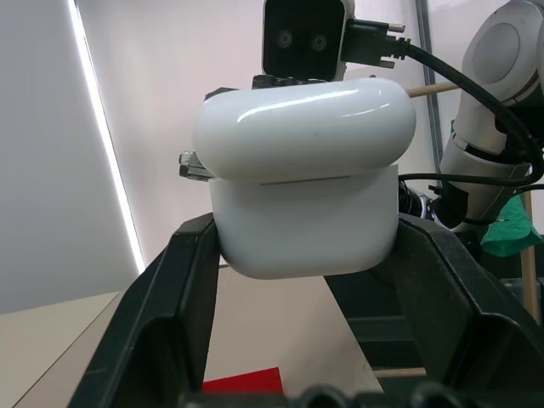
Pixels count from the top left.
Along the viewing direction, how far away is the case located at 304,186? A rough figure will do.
0.08 m
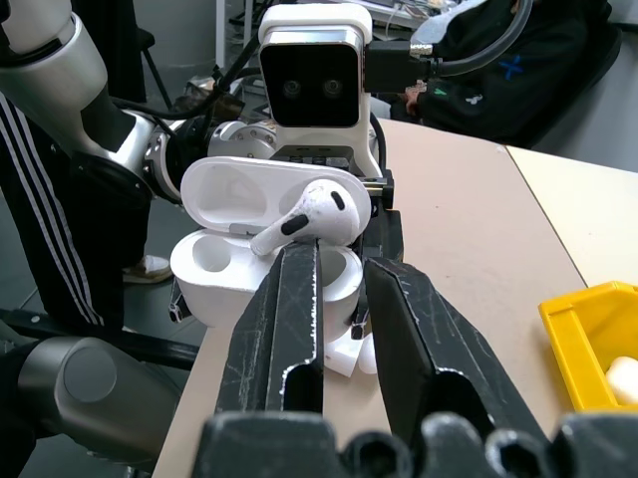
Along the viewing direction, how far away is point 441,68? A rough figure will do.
0.16 m
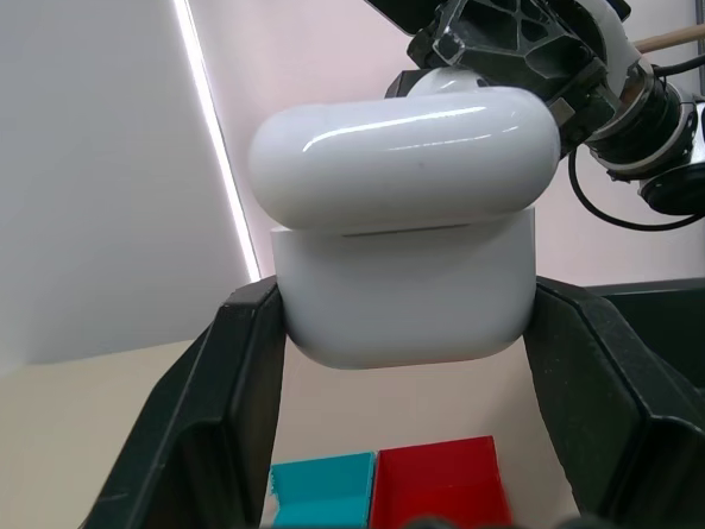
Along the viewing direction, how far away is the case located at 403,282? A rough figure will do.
0.08 m
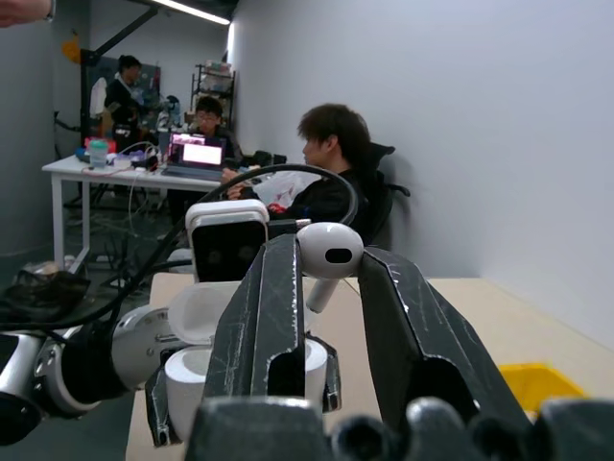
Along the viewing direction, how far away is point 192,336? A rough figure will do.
0.17 m
